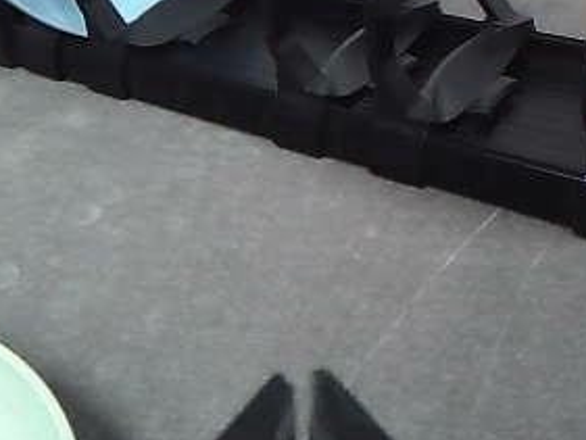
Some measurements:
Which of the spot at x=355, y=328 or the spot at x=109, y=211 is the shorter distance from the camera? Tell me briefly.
The spot at x=355, y=328 is closer.
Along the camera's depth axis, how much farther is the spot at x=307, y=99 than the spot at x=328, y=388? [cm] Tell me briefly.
Close to 26.2cm.
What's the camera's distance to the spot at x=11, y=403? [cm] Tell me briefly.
26.5cm from the camera.
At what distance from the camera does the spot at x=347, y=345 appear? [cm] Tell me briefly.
Its depth is about 30.3cm.
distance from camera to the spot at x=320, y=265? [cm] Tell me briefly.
About 33.7cm.
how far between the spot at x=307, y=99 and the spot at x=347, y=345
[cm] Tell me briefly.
12.0cm or so.
